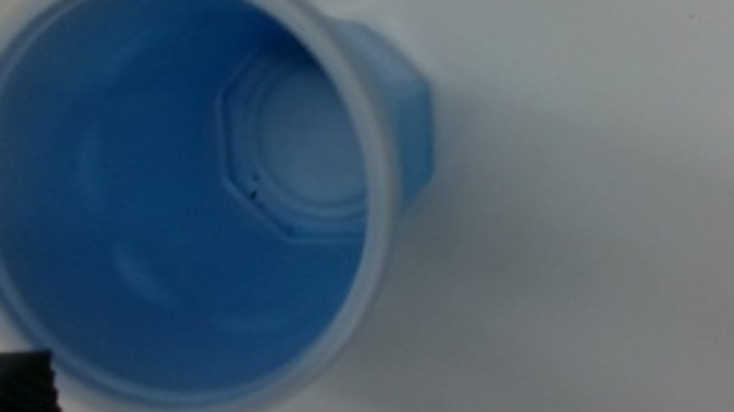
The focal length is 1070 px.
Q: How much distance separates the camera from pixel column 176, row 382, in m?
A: Around 0.203 metres.
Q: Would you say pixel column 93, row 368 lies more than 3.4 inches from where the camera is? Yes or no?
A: Yes.
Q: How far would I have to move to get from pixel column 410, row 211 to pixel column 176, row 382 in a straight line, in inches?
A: Roughly 2.5 inches.
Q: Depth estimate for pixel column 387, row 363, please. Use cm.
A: Maybe 24.4 centimetres.
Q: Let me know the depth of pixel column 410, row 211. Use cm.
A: About 23.6 centimetres.
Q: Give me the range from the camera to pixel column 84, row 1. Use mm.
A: Roughly 200 millimetres from the viewpoint.
